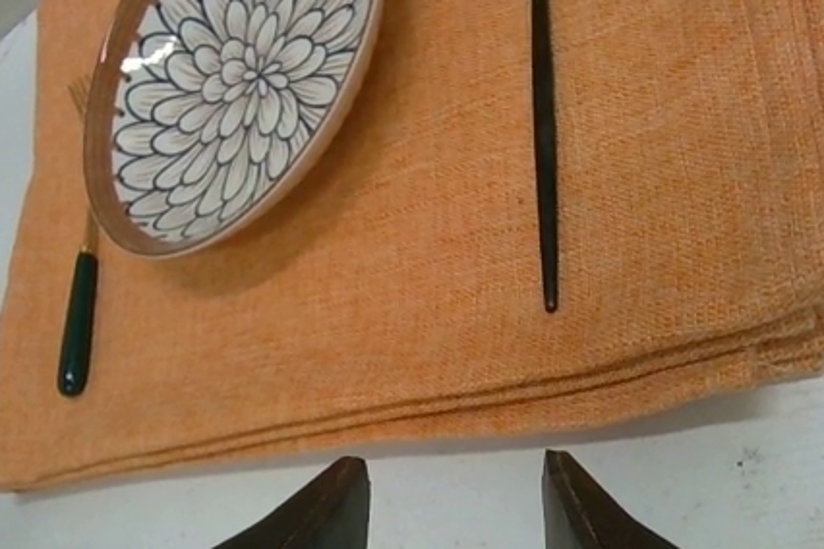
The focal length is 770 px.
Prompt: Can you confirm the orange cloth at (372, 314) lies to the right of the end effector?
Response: no

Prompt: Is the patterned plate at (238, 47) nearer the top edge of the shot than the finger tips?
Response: Yes.

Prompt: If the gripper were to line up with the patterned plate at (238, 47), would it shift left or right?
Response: left

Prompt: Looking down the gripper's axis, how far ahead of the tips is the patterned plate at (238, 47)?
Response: I'd say 29.0 cm.

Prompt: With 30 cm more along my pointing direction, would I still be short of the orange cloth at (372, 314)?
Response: no

